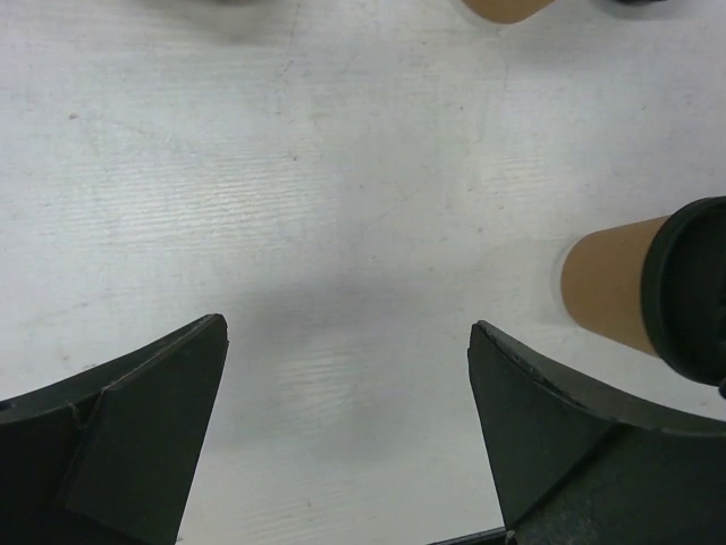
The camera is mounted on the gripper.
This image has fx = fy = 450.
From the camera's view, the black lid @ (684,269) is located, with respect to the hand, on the right.
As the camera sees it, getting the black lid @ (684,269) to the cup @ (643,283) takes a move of 1.0 cm to the left, 0.6 cm down and 1.3 cm forward.
